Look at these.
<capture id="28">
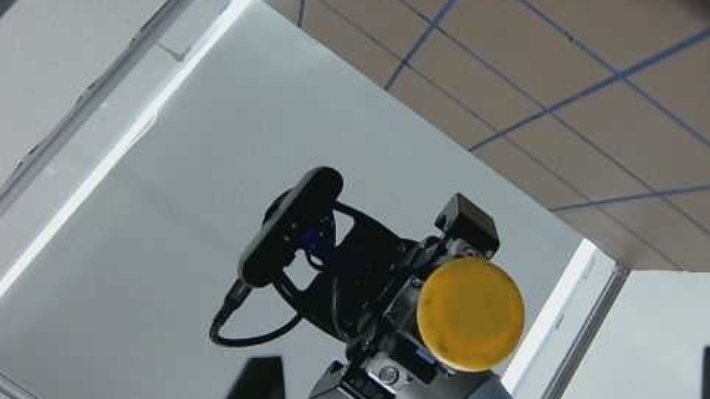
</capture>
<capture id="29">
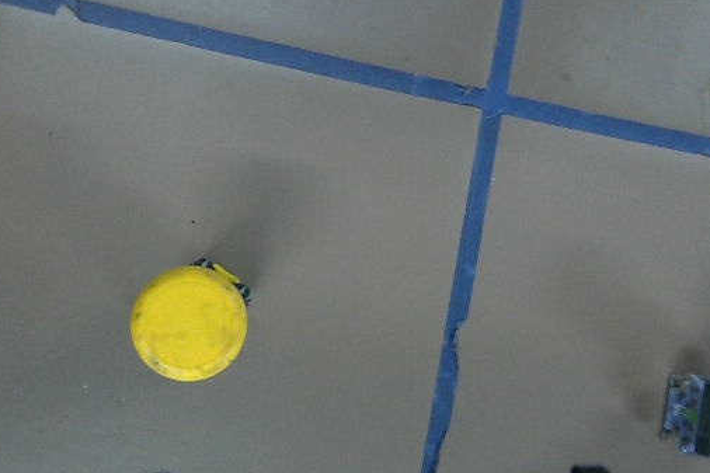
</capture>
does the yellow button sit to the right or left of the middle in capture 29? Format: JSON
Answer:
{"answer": "left"}
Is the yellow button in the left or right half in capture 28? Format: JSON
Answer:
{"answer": "right"}
